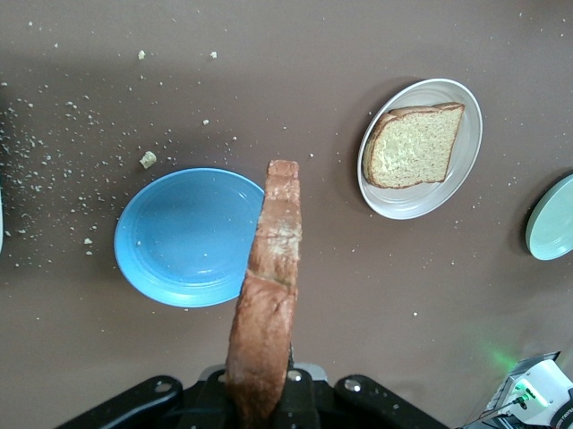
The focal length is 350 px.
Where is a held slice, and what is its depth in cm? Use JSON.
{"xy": [267, 295], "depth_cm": 9.5}
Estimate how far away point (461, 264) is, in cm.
65.3
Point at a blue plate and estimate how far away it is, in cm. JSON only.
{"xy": [170, 238], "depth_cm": 42.5}
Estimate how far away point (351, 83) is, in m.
0.412
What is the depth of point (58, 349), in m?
0.452
